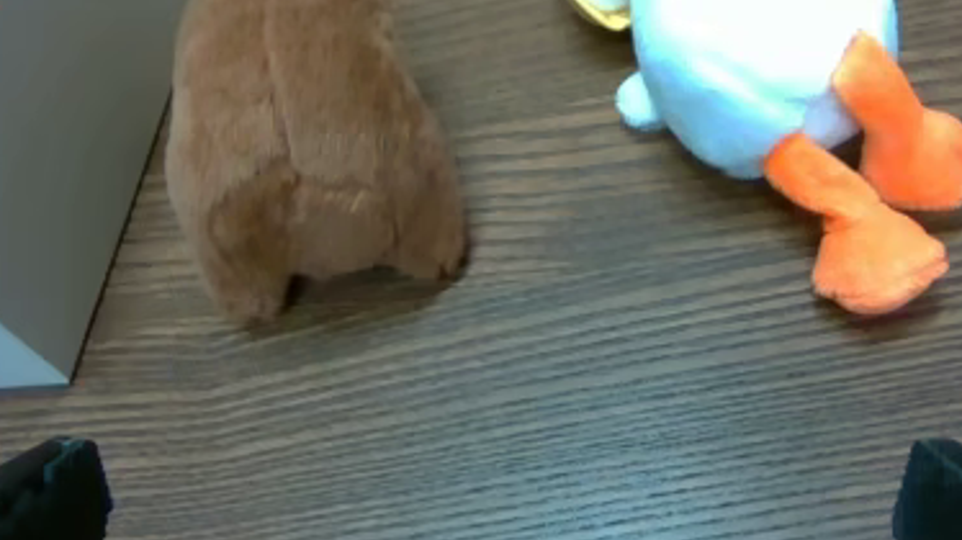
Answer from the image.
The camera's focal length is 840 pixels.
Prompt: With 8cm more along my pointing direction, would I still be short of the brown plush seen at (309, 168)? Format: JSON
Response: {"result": true}

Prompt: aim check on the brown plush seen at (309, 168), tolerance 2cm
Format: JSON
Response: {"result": false}

